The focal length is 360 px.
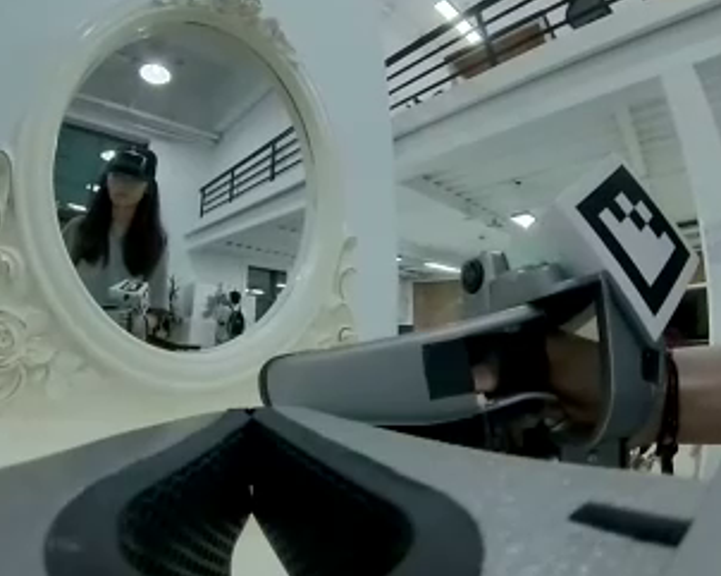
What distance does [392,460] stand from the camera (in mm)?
84

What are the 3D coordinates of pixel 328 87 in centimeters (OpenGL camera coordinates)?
(-5.1, 43.6, -72.2)

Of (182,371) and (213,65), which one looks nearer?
(182,371)

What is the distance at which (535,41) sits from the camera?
259.5cm

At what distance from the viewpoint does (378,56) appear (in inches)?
36.63

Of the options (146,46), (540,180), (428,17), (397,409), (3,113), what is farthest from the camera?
(428,17)

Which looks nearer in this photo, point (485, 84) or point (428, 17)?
point (485, 84)

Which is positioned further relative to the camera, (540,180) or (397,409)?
(540,180)

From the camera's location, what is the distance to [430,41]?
333.7cm

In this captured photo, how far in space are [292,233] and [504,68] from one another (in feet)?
9.070

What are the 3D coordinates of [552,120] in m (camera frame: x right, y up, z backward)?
(1.467, 1.148, -2.497)

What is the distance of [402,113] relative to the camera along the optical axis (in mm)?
3238

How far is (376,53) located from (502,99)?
7.063 ft

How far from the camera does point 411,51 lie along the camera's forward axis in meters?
3.458

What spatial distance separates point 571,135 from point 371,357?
3.358 m

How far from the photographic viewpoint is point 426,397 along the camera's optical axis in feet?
0.402

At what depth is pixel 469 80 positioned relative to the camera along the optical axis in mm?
2779

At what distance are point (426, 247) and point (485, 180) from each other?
202.7 centimetres

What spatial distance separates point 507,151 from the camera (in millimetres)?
3108

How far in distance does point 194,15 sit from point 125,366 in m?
0.589

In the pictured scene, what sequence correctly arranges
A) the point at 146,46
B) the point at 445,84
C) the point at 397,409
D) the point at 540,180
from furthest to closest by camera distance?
1. the point at 540,180
2. the point at 445,84
3. the point at 146,46
4. the point at 397,409

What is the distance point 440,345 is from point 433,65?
13.166ft

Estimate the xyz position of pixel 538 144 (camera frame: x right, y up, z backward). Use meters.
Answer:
(1.548, 1.137, -2.941)
